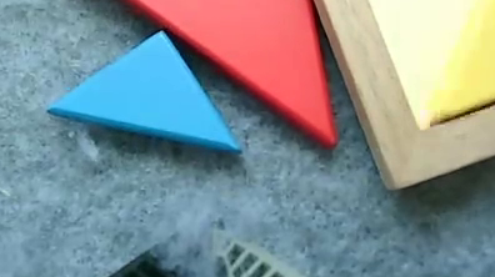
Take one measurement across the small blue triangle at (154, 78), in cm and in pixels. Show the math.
Real size ~ 2.4 cm
Opposite edges: (143, 134), (164, 32)
Apparent size = sqrt((164 - 143)**2 + (134 - 32)**2) = 104 px
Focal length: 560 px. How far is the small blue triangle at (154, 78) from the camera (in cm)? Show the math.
Distance from the camera = focal length * real size / apparent size = 560 * 2.4 / 104 = 12.9 cm
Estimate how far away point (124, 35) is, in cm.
14.4
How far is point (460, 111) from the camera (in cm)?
12.7
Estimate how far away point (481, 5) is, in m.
0.13
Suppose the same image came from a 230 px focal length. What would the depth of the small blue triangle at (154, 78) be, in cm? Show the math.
Distance from the camera = focal length * real size / apparent size = 230 * 2.4 / 104 = 5.3 cm
